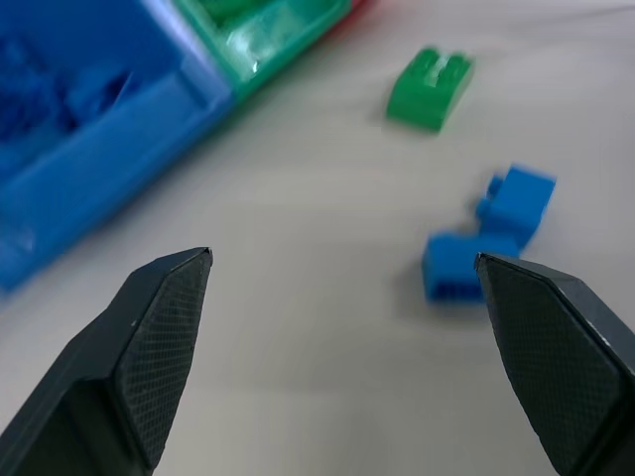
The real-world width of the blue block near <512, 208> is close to 24mm.
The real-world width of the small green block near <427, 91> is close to 34mm.
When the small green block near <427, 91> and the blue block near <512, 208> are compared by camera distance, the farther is the small green block.
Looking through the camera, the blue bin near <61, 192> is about 139mm away.
